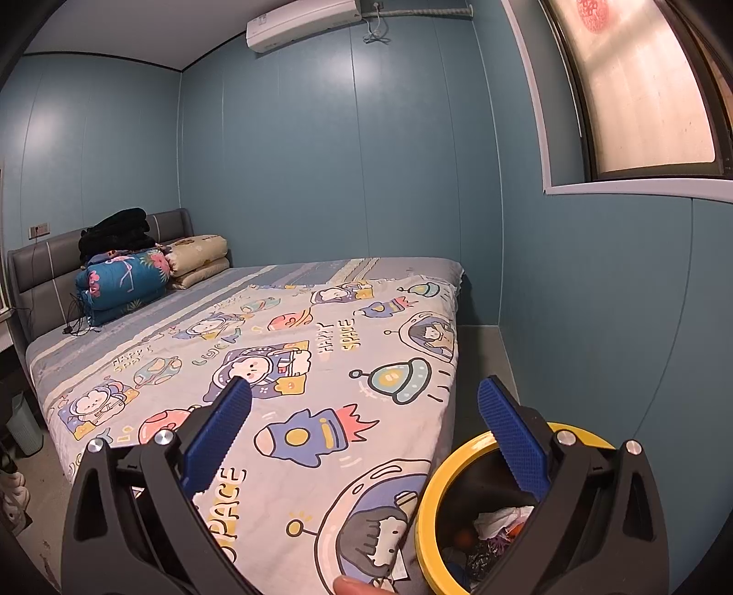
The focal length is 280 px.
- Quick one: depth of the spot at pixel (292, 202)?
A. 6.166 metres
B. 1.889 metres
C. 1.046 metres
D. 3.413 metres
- B. 1.889 metres
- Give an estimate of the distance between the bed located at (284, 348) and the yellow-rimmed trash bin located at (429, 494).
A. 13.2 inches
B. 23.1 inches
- B. 23.1 inches
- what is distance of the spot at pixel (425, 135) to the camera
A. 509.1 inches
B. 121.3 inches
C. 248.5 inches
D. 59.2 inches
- D. 59.2 inches
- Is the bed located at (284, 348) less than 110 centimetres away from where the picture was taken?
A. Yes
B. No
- A. Yes
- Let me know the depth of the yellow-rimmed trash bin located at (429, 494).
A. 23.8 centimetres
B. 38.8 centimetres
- A. 23.8 centimetres
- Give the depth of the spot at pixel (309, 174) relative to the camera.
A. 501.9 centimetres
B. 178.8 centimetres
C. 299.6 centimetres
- B. 178.8 centimetres
